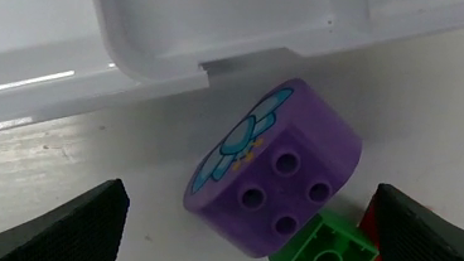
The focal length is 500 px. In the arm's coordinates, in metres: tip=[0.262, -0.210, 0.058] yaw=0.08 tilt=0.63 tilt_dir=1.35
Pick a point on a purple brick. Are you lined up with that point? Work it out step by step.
Purple brick: pixel (264, 180)
Where the gripper would land if lowered straight down: (240, 177)
Offset right in the picture ~ 0.008 m
Offset up in the picture ~ -0.002 m
Picture right, in the arm's axes = (cos(yaw), sin(yaw)) = (cos(0.08), sin(0.08)) = (0.997, 0.080)
Picture up, in the arm's axes = (-sin(yaw), cos(yaw)) = (-0.080, 0.997)
Move = offset right * picture right + offset up * picture up = 0.008 * (0.997, 0.080) + (-0.002) * (-0.080, 0.997) = (0.008, -0.001) m
Goal = tip + move = (0.262, -0.210) + (0.008, -0.001) = (0.270, -0.211) m
Length of the move = sqrt(0.008**2 + (-0.001)**2) = 0.008 m
Lined up (within 0.02 m)? 0.008 < 0.02, so yes
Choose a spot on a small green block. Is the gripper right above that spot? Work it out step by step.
Small green block: pixel (328, 255)
Where the gripper would land if lowered straight down: (240, 177)
Offset right in the picture ~ 0.040 m
Offset up in the picture ~ -0.045 m
Picture right, in the arm's axes = (cos(yaw), sin(yaw)) = (cos(0.08), sin(0.08)) = (0.997, 0.080)
Picture up, in the arm's axes = (-sin(yaw), cos(yaw)) = (-0.080, 0.997)
Move = offset right * picture right + offset up * picture up = 0.040 * (0.997, 0.080) + (-0.045) * (-0.080, 0.997) = (0.043, -0.042) m
Goal = tip + move = (0.262, -0.210) + (0.043, -0.042) = (0.305, -0.252) m
Length of the move = sqrt(0.043**2 + (-0.042)**2) = 0.060 m
Lined up (within 0.02 m)? 0.060 >= 0.02, so no
